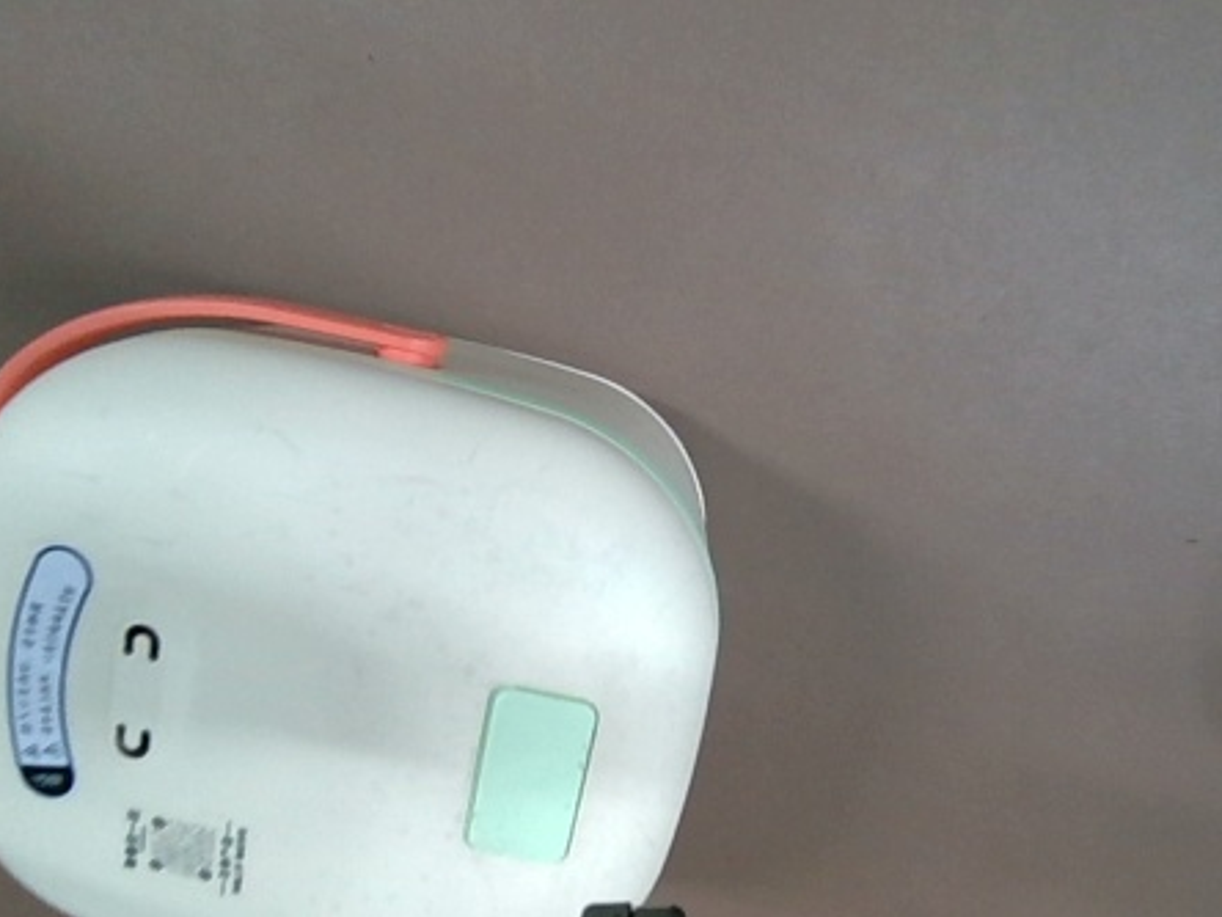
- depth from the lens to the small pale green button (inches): 9.8
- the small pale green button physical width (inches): 1.0
